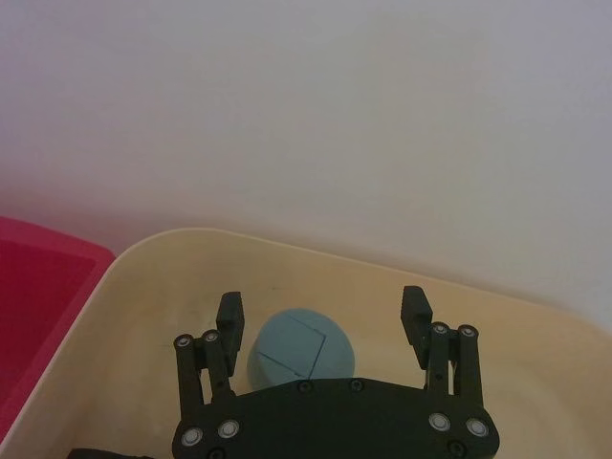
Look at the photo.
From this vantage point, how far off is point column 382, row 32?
0.161 m
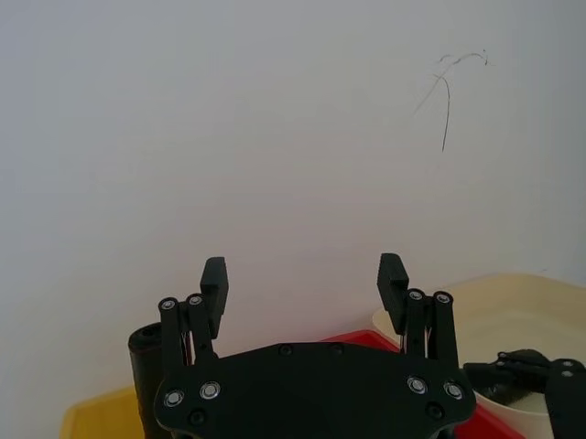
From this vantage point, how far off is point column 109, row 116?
0.352 m
